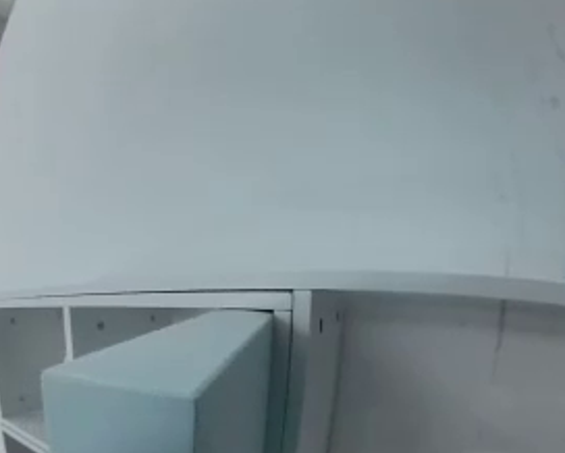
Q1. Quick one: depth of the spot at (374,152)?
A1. ~53.2 cm

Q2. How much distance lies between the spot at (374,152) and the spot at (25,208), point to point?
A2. ~96.2 cm

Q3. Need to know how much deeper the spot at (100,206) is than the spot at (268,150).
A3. ~10.9 cm

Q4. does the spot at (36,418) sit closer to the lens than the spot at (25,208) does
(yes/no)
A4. yes

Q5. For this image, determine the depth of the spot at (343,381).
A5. ~49.0 cm

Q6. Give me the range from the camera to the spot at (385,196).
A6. ~51.8 cm

